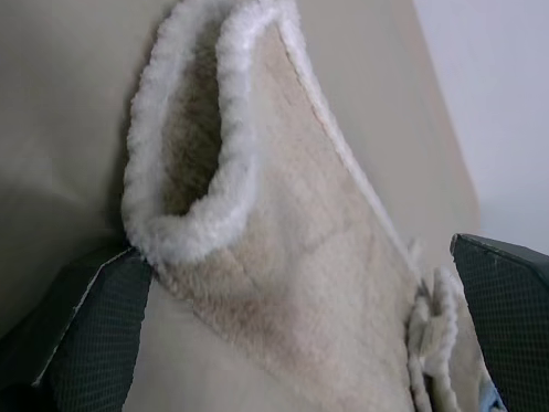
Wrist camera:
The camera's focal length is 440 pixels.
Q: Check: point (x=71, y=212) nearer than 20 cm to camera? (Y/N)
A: Y
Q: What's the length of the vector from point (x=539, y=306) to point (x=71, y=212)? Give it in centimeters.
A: approx 8.5 cm
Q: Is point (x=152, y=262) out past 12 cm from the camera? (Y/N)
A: N
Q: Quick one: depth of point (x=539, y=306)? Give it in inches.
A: I'd say 2.7 in.
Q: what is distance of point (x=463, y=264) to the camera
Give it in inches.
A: Estimated at 3.9 in.
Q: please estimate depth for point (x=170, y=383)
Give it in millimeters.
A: Its depth is about 98 mm.
